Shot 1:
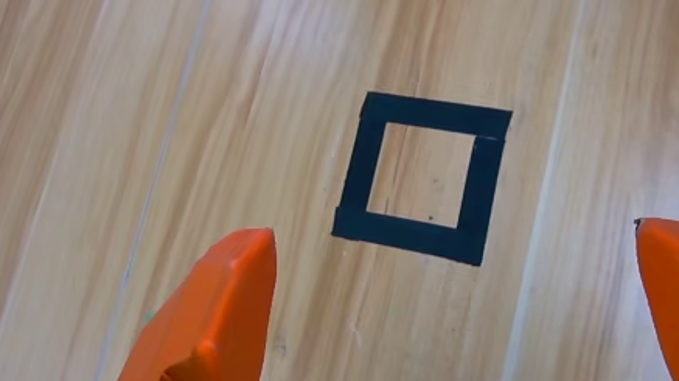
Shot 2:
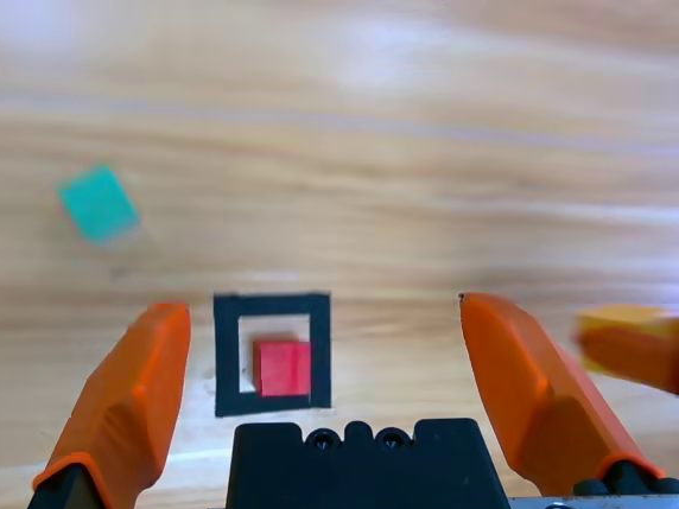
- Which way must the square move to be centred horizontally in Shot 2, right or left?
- Right.
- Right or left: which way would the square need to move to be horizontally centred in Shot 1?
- Left.
